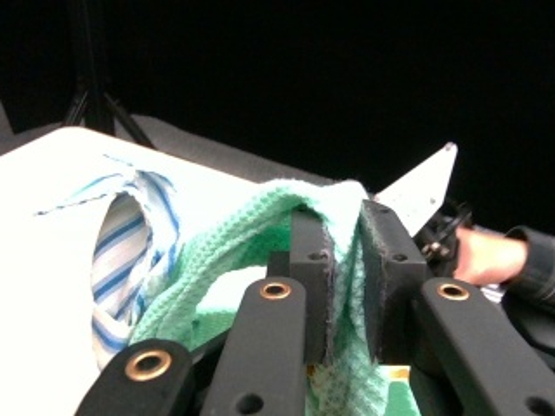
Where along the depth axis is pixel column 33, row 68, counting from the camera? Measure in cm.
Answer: Its depth is about 135.0 cm.
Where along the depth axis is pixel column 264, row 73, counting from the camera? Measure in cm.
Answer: Its depth is about 127.2 cm.
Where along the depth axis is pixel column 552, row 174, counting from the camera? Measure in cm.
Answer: Its depth is about 106.8 cm.
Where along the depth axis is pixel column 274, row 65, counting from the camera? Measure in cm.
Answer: Its depth is about 124.4 cm.
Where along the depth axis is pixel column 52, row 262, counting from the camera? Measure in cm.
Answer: Its depth is about 36.9 cm.
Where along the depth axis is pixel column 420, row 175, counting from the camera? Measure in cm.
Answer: Its depth is about 30.7 cm.
